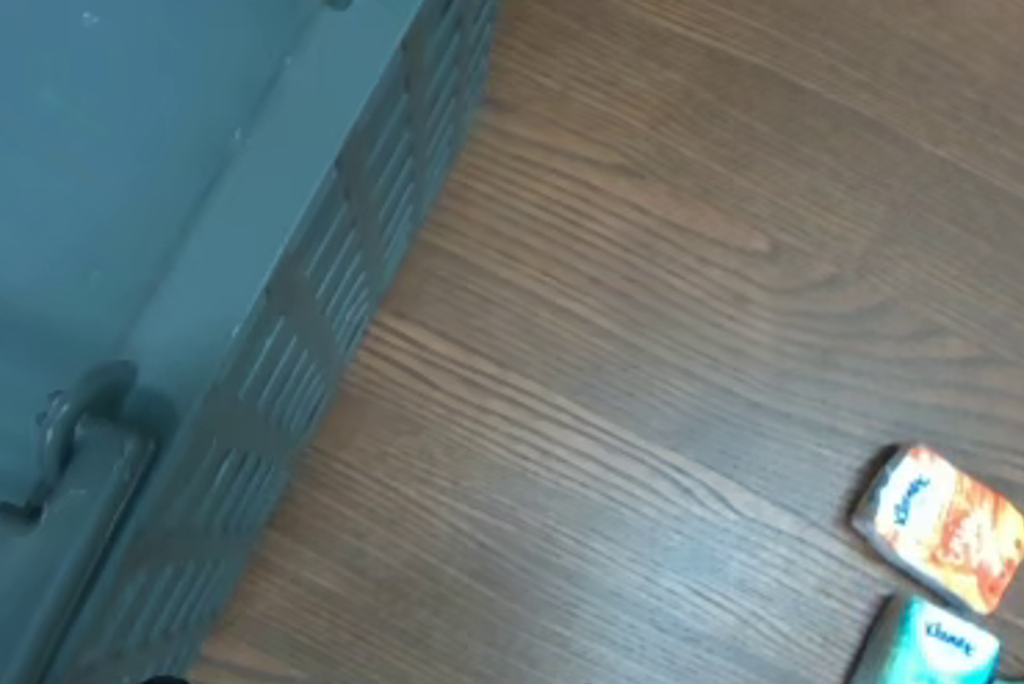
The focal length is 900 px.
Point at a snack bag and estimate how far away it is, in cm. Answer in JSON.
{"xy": [950, 530], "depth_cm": 42.1}
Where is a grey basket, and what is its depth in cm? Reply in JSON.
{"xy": [112, 114], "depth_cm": 39.3}
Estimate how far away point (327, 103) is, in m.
0.17
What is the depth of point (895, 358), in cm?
46.2
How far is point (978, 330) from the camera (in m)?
0.47
